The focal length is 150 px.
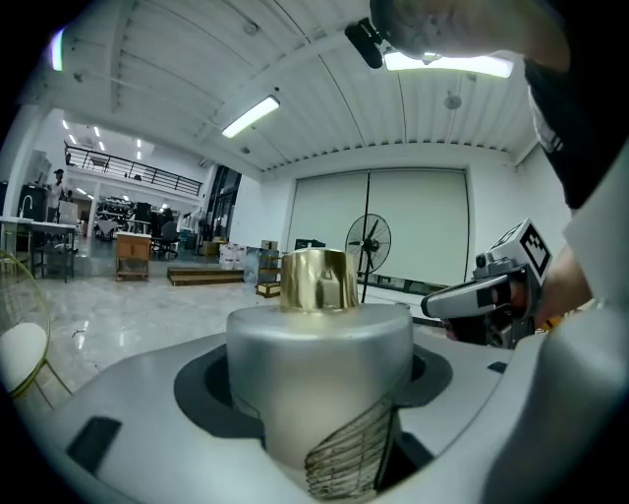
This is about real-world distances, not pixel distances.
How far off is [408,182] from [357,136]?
121.7 centimetres

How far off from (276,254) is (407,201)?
2.784 m

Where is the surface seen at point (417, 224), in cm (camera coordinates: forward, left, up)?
(219.3, -168.1, 48.3)

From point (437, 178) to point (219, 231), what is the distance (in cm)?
728.5

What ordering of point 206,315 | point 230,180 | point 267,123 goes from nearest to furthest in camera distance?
point 206,315, point 267,123, point 230,180

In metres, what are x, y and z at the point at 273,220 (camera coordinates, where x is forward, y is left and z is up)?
(3.532, 1.056, 0.830)

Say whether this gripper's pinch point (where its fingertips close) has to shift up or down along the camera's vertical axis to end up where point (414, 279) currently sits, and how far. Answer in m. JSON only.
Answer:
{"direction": "down", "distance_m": 0.359}

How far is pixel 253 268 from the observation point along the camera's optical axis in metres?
2.948

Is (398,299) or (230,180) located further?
(230,180)

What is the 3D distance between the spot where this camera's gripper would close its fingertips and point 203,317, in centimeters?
186.1

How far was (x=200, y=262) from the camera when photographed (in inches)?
120.90

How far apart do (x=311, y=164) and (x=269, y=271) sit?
8.012 feet

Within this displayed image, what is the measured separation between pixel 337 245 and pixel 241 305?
1.972 meters

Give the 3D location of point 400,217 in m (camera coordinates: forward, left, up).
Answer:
(2.340, -1.450, 0.635)

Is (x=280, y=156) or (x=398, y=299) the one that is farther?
(x=280, y=156)

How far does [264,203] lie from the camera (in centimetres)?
375.1

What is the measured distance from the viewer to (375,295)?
88.83 inches

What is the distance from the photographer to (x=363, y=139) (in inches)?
86.05

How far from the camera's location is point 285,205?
337.3 centimetres

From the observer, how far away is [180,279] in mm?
2062

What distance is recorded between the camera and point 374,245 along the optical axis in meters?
1.820

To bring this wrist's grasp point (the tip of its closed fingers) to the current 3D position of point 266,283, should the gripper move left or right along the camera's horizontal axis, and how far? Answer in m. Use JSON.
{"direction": "left", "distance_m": 0.965}

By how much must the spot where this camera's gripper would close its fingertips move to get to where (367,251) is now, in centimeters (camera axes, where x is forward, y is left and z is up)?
(177.1, -64.8, 8.2)

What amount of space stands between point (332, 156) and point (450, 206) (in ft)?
7.888

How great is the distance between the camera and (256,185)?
4.045 metres

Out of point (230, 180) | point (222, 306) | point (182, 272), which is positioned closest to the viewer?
point (222, 306)

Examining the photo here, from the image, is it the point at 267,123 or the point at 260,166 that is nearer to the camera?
the point at 267,123
